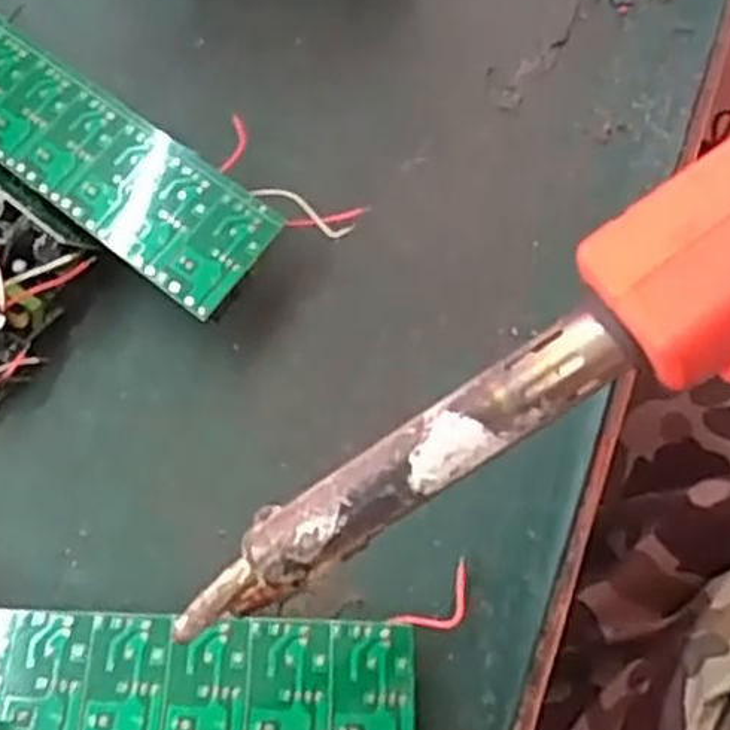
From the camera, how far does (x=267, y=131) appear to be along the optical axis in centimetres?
32.9

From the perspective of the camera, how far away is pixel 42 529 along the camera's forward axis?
0.926ft

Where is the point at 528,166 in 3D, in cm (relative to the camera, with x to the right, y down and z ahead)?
(5.5, -6.8, 33.0)

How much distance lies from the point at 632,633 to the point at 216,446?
21.4 cm

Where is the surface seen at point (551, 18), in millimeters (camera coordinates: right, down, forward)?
(69, -127, 350)

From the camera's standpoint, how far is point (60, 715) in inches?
9.92

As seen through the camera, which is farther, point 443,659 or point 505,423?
point 443,659

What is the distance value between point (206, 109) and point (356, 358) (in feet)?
0.351

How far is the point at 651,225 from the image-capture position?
174mm

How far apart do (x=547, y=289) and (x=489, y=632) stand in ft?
0.343

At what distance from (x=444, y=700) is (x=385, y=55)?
212 mm

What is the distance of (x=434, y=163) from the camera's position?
12.84 inches

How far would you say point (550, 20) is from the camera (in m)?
0.350

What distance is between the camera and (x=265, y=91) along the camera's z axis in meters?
0.336

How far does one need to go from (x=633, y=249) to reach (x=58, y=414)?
0.625 feet

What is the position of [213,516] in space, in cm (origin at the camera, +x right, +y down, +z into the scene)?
(-4.4, 4.3, 28.8)

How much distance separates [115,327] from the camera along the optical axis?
1.008ft

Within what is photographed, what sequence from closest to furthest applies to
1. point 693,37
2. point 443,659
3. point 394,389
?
point 443,659
point 394,389
point 693,37

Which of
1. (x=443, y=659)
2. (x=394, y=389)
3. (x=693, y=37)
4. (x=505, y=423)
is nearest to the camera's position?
(x=505, y=423)

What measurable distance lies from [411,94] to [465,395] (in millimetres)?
182

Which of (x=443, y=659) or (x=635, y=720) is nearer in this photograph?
(x=443, y=659)

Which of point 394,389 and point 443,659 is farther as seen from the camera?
point 394,389

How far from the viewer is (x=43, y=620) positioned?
26.2 cm
